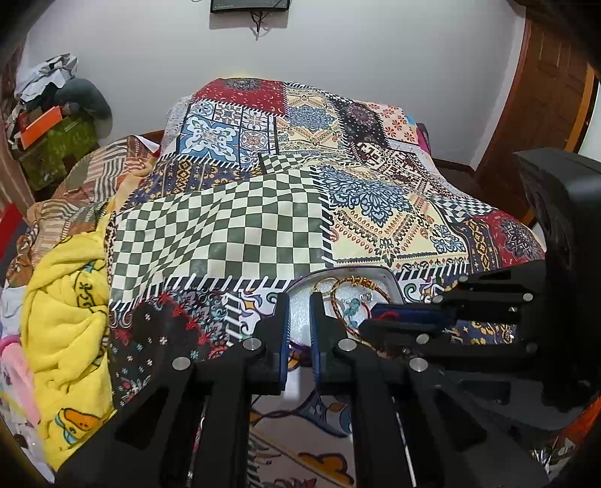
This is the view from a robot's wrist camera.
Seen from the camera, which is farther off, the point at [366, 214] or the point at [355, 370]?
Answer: point at [366, 214]
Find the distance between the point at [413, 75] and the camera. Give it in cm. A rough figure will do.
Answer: 110
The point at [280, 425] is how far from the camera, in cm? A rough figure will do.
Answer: 12
